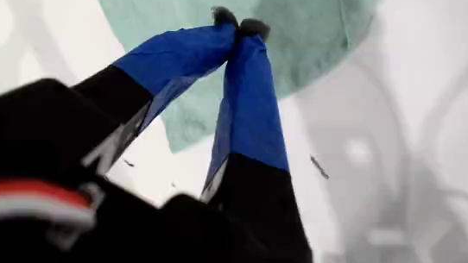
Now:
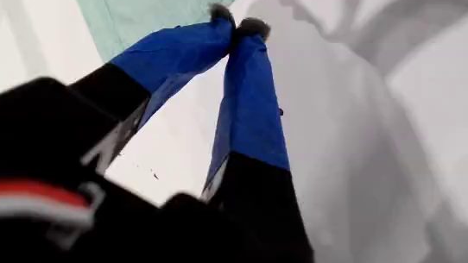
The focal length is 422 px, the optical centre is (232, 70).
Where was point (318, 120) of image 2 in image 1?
[360, 162]
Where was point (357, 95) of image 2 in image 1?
[392, 149]
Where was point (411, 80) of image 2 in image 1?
[433, 144]
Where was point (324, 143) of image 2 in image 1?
[363, 179]
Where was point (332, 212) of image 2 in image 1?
[366, 225]
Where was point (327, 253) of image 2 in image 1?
[360, 252]
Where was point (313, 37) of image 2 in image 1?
[361, 106]
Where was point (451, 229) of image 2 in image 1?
[452, 239]
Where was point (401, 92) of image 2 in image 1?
[425, 151]
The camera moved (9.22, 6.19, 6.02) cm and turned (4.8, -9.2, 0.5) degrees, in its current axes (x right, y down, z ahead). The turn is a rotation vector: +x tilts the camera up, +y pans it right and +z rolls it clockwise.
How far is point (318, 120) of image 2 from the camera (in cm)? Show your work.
Same point in image 1: (360, 162)
Lens distortion: small
Corrected for the turn = (360, 162) rotated by (-4.8, 9.2, -0.5) degrees = (444, 206)
Parallax in x = 444 - 318 = 126 px
Pixels from centre = 444 - 232 = 212 px
Depth = (focal length × move right - pixels from centre × move ahead) / parallax = (422 × 9.22 - 212 × 6.02) / 126 = (3890.84 - 1276.24) / 126 = 2614.6 / 126 = 20.8 cm
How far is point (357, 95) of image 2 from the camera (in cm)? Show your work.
Same point in image 1: (392, 149)
Lens distortion: small
Corrected for the turn = (392, 149) rotated by (-4.8, 9.2, -0.5) degrees = (481, 192)
Parallax in x = 481 - 357 = 124 px
Pixels from centre = 481 - 232 = 249 px
Depth = (focal length × move right - pixels from centre × move ahead) / parallax = (422 × 9.22 - 249 × 6.02) / 124 = (3890.84 - 1498.98) / 124 = 2391.86 / 124 = 19.3 cm
